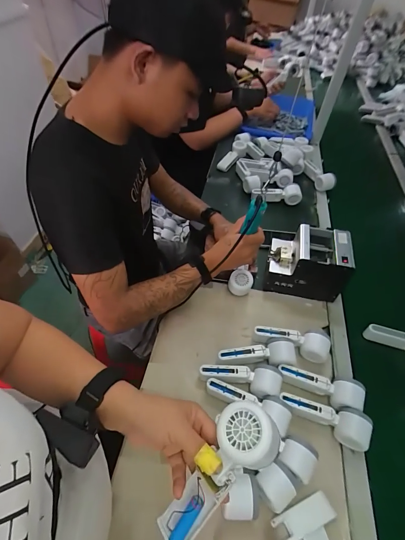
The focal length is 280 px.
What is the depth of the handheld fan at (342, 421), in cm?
54.5
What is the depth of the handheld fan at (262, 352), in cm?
62.6
